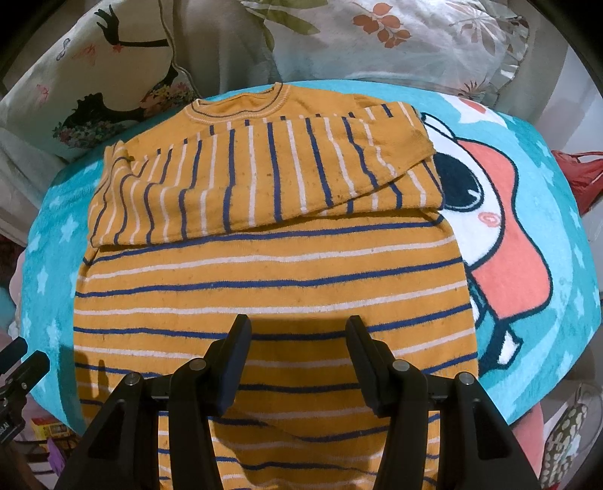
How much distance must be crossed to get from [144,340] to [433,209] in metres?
0.29

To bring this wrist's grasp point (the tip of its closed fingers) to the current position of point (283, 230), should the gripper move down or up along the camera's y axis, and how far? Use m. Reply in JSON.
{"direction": "up", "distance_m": 0.060}

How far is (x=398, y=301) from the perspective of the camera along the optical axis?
16.9cm

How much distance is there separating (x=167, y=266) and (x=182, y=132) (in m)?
0.19

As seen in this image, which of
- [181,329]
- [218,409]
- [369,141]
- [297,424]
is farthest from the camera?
[369,141]

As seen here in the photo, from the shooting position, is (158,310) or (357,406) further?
(158,310)

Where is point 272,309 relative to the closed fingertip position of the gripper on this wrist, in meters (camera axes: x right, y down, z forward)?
(-0.021, 0.002, 0.045)

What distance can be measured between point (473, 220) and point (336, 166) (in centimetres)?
16.0

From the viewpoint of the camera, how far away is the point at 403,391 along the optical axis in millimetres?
62

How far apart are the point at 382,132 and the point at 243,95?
7.95 inches

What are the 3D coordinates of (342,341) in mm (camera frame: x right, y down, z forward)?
(33, 61, 162)

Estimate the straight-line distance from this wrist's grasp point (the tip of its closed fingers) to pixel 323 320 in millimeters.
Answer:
45

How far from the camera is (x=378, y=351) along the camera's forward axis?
0.284 ft

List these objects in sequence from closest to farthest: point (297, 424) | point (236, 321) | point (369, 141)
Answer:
point (236, 321)
point (297, 424)
point (369, 141)

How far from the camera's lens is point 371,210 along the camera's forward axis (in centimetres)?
18.7

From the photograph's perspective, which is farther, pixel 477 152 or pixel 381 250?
pixel 477 152

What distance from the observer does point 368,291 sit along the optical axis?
17.3cm

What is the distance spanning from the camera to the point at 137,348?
6.27 inches

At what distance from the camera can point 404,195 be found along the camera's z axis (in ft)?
0.59

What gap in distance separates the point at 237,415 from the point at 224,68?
481mm

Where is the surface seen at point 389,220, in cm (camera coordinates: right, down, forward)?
(8.2, -3.4, 19.4)

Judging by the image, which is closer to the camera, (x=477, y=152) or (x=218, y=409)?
(x=218, y=409)

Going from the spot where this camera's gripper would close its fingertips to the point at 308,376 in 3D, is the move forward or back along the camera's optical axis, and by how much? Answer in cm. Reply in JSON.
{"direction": "forward", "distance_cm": 2.5}

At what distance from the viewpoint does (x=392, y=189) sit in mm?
185

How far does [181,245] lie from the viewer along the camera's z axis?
19.7 cm

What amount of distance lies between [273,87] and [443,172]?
256mm

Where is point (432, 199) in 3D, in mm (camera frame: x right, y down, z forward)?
(117, -52, 174)
